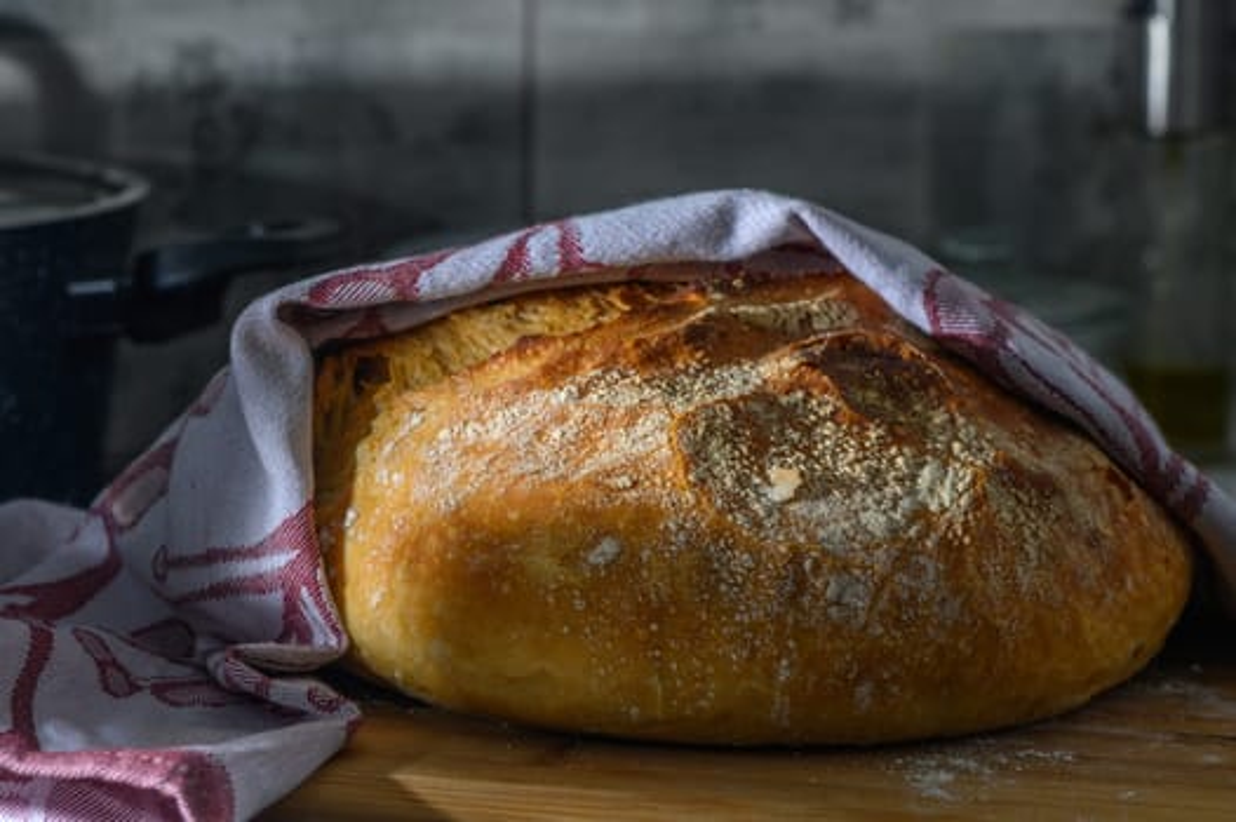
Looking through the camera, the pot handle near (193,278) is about 1.241 meters away.
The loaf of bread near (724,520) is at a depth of 1.019 meters.
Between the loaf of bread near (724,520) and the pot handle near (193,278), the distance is 0.307 meters.
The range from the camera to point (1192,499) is 1.109 meters.
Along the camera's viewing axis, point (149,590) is 1.153 meters out.
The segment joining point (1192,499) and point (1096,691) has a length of 0.091 meters.
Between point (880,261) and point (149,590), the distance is 0.283 meters.
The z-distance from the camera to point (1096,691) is 1.056 meters.
